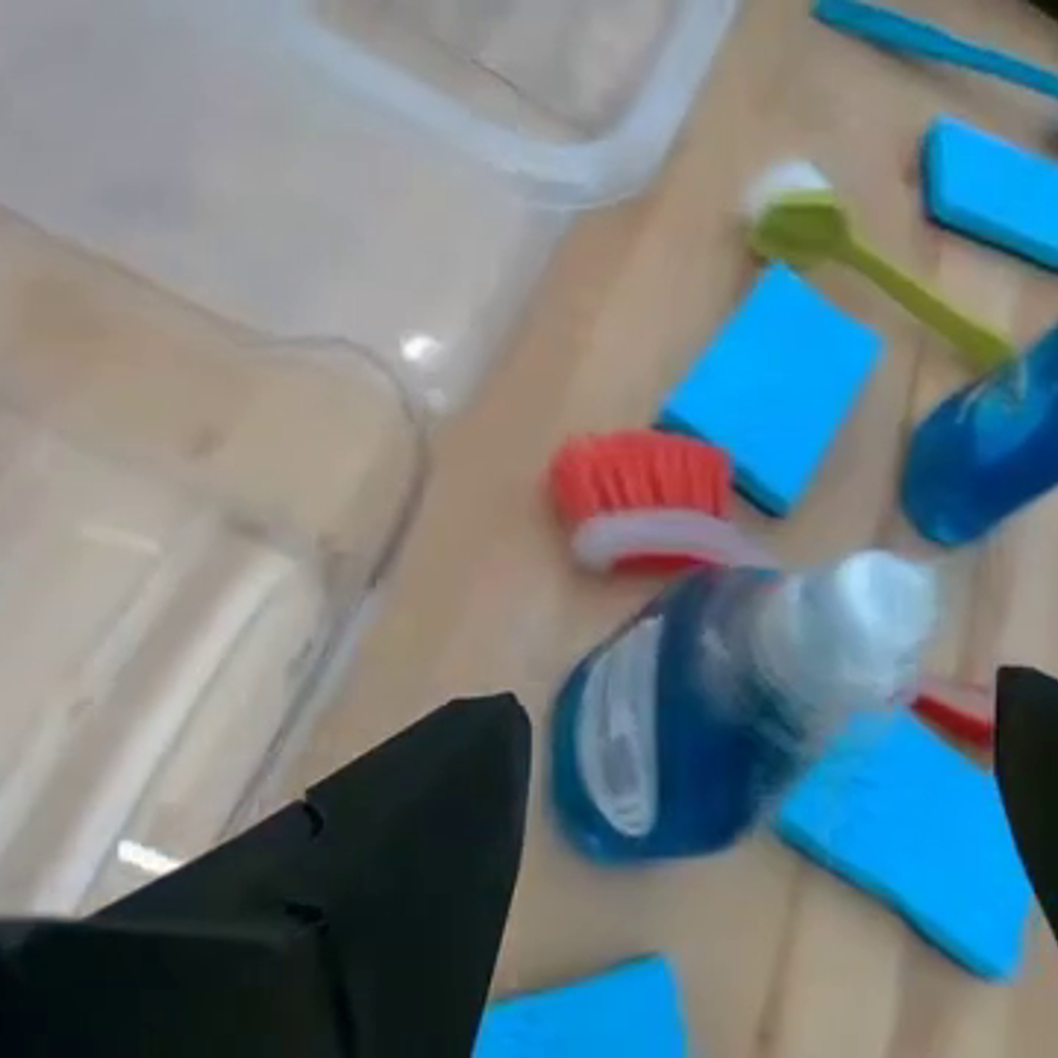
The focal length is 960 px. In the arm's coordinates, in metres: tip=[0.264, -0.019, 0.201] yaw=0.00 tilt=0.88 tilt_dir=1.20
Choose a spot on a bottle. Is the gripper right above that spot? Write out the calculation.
Bottle: at (1015, 436)
Spot straight below the gripper: (424, 884)
Offset right in the image ≈ 0.185 m
Offset up in the image ≈ 0.156 m
Image right, in the arm's axes = (cos(yaw), sin(yaw)) = (cos(0.00), sin(0.00)) = (1.000, 0.000)
Image up, in the arm's axes = (-sin(yaw), cos(yaw)) = (0.000, 1.000)
Move = offset right × image right + offset up × image up = 0.185 × (1.000, 0.000) + 0.156 × (0.000, 1.000) = (0.185, 0.156) m
Target = tip + move = (0.264, -0.019) + (0.185, 0.156) = (0.449, 0.137) m
Length of the move = √(0.185² + 0.156²) = 0.242 m
Lined up (within 0.02 m)? 0.242 ≥ 0.02, so no
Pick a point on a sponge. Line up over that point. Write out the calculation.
Sponge: at (889, 812)
Spot straight below the gripper: (424, 884)
Offset right in the image ≈ 0.155 m
Offset up in the image ≈ 0.028 m
Image right, in the arm's axes = (cos(yaw), sin(yaw)) = (cos(0.00), sin(0.00)) = (1.000, 0.000)
Image up, in the arm's axes = (-sin(yaw), cos(yaw)) = (0.000, 1.000)
Move = offset right × image right + offset up × image up = 0.155 × (1.000, 0.000) + 0.028 × (0.000, 1.000) = (0.155, 0.028) m
Target = tip + move = (0.264, -0.019) + (0.155, 0.028) = (0.419, 0.009) m
Length of the move = √(0.155² + 0.028²) = 0.158 m
Already lined up (within 0.02 m)? 0.158 ≥ 0.02, so no
